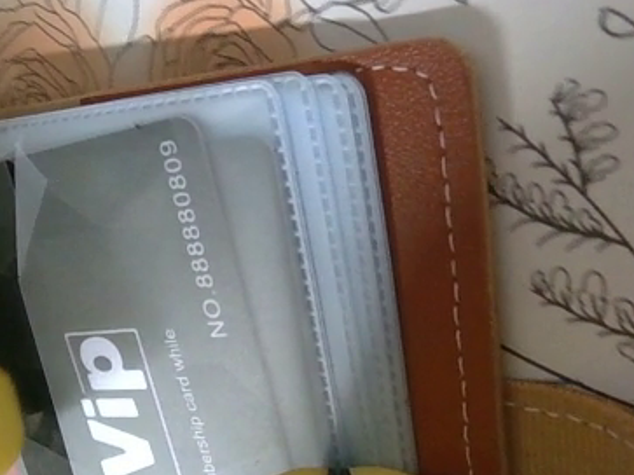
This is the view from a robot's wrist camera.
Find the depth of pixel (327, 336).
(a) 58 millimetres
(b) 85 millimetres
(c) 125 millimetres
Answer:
b
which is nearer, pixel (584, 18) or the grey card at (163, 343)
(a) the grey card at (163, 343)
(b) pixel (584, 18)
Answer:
b
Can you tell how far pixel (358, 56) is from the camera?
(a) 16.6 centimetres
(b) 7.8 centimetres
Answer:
b
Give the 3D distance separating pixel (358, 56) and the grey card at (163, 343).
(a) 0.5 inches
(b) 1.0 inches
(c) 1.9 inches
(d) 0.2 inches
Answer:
c
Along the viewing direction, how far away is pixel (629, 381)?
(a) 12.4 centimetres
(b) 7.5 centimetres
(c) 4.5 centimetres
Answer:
b
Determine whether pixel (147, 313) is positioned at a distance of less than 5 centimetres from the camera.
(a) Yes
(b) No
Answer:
b
